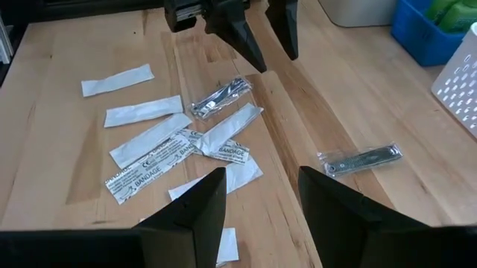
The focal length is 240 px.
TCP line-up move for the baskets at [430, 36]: right: 23.9 centimetres / up: 6.6 centimetres
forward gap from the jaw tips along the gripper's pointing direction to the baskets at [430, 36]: 25.1 centimetres
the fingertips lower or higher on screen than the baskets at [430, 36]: lower
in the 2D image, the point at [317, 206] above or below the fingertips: below
